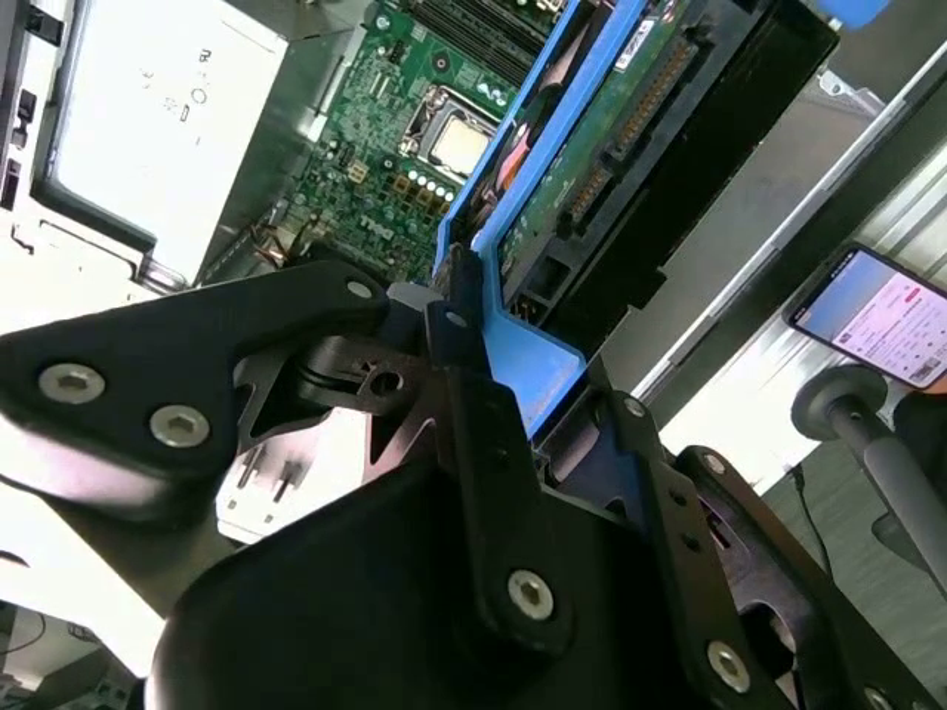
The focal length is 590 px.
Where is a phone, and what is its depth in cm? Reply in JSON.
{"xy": [863, 306], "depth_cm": 46.5}
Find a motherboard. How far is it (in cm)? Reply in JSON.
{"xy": [416, 111], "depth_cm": 38.9}
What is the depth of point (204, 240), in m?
0.292
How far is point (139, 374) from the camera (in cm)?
7.3
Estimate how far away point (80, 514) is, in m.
0.066
